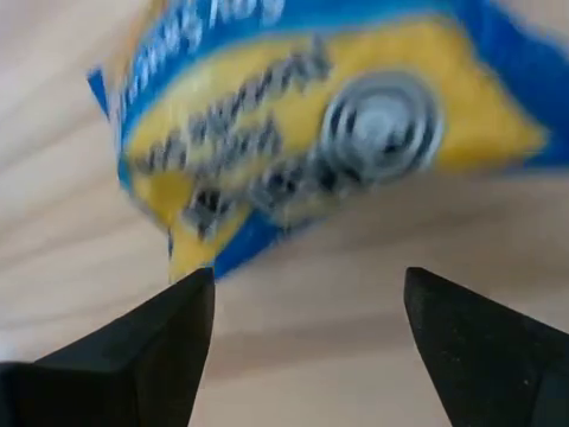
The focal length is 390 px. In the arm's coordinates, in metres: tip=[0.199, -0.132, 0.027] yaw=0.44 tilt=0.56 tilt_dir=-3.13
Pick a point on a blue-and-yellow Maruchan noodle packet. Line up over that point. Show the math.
Blue-and-yellow Maruchan noodle packet: at (352, 119)
Spot straight below the gripper: (358, 254)
Gap right in the picture ≈ 0.016 m
Gap up in the picture ≈ 0.042 m
Picture right, in the arm's axes = (cos(yaw), sin(yaw)) = (cos(0.44), sin(0.44)) = (0.905, 0.426)
Picture up, in the arm's axes = (-sin(yaw), cos(yaw)) = (-0.426, 0.905)
Move = gap right * picture right + gap up * picture up = 0.016 * (0.905, 0.426) + 0.042 * (-0.426, 0.905) = (-0.003, 0.045) m
Target = tip + move = (0.199, -0.132) + (-0.003, 0.045) = (0.196, -0.087) m
Length of the move = sqrt((-0.003)^2 + 0.045^2) = 0.045 m
Lined up already (within 0.02 m)? 0.045 >= 0.02, so no
